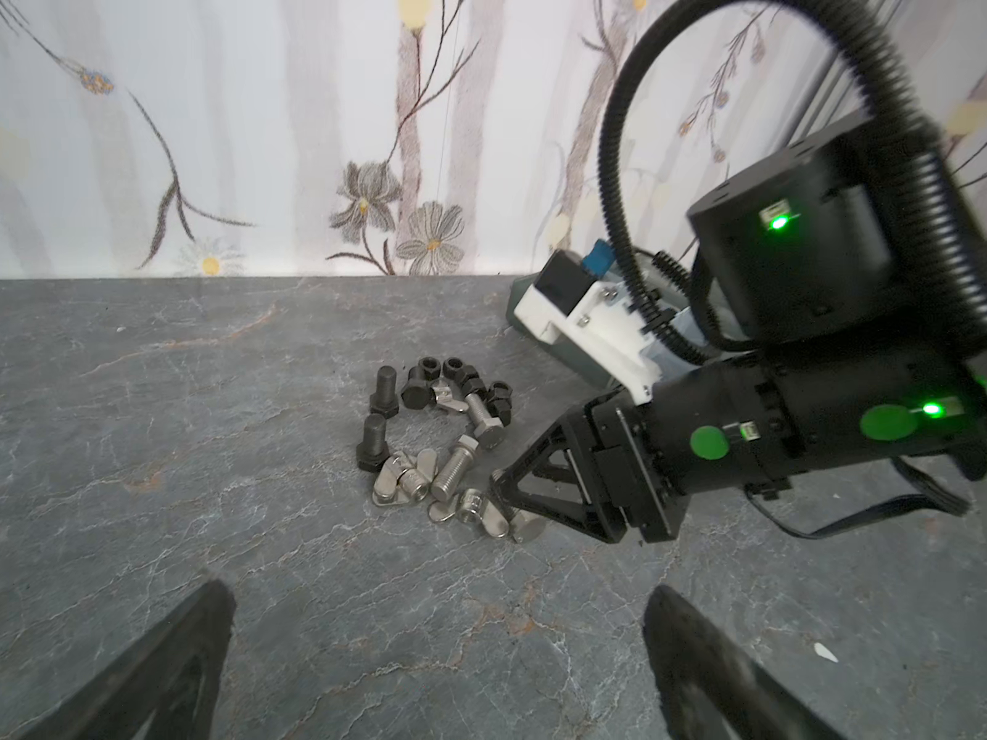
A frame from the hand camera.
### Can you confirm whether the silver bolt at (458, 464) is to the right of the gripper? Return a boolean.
True

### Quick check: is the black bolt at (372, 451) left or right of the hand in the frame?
left

